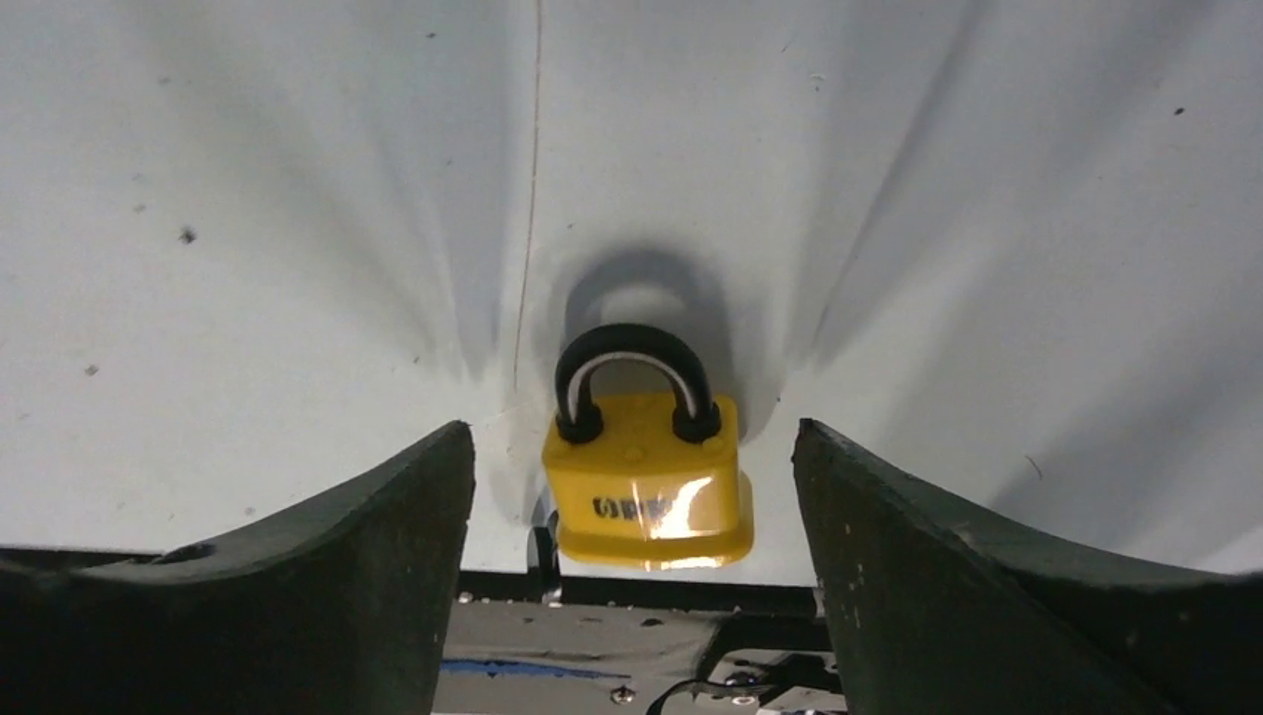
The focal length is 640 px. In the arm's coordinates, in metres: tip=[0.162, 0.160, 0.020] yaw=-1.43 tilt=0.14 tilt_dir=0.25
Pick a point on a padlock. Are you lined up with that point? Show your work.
Padlock: at (647, 480)
Going straight down, the gripper lands at: (634, 433)
Error right in the image ~ 0.003 m
Error up in the image ~ 0.003 m
Image right, in the arm's axes = (cos(yaw), sin(yaw)) = (cos(-1.43), sin(-1.43)) = (0.140, -0.990)
Image up, in the arm's axes = (-sin(yaw), cos(yaw)) = (0.990, 0.140)
Move = error right * image right + error up * image up = 0.003 * (0.140, -0.990) + 0.003 * (0.990, 0.140) = (0.003, -0.003) m
Goal = tip + move = (0.162, 0.160) + (0.003, -0.003) = (0.165, 0.157) m
Length of the move = sqrt(0.003**2 + (-0.003)**2) = 0.004 m
Lined up (within 0.02 m)? 0.004 < 0.02, so yes
